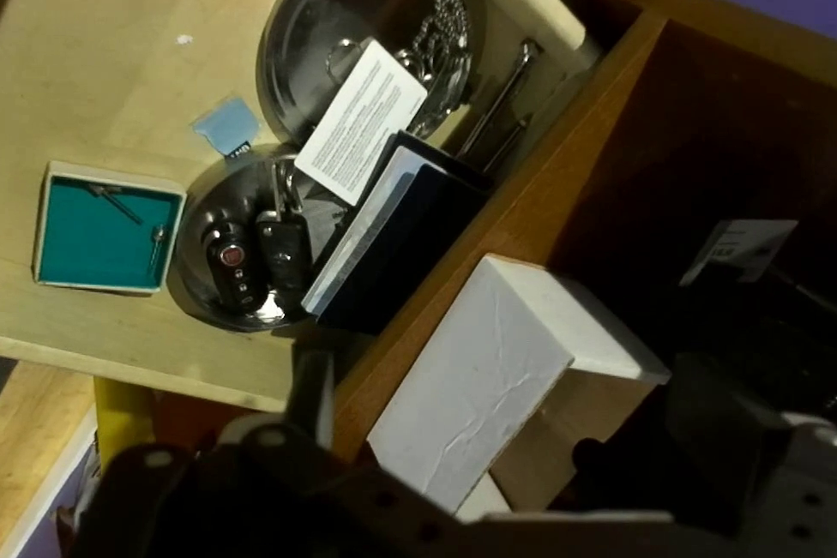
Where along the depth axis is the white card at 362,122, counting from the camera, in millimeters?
378 millimeters
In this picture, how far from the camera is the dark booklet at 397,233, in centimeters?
39.6 centimeters
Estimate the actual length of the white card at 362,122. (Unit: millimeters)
85 millimeters
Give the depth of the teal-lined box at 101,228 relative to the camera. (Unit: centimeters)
36.5 centimeters
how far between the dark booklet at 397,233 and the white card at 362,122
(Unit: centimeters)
7.1 centimeters
